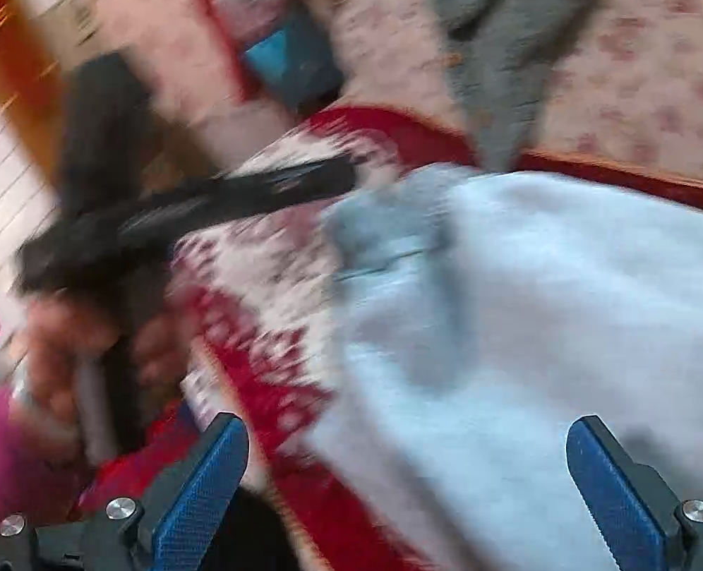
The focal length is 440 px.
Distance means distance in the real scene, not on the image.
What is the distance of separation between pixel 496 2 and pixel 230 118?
126.7 centimetres

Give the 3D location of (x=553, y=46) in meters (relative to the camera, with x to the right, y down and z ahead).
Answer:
(0.255, -0.320, 0.461)

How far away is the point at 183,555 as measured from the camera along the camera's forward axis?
7.1 cm

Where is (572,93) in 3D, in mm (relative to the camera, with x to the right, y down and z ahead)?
(271, -246, 455)

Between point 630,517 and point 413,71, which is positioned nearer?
point 630,517

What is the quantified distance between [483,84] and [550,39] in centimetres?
12.0

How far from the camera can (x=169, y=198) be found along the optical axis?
0.510ft

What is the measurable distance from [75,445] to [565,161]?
565 millimetres

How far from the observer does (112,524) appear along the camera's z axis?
0.066m

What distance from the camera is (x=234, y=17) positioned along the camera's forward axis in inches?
35.90

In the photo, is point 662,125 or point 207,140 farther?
point 207,140

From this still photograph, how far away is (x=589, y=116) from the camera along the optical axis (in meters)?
0.441

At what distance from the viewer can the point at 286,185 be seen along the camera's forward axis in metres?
0.173

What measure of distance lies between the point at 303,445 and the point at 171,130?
1.581 meters

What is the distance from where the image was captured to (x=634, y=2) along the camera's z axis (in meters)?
0.347

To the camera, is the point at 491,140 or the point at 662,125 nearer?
the point at 662,125

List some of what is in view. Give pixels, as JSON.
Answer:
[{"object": "pants", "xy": [623, 320]}]

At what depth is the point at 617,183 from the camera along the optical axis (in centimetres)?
41.9
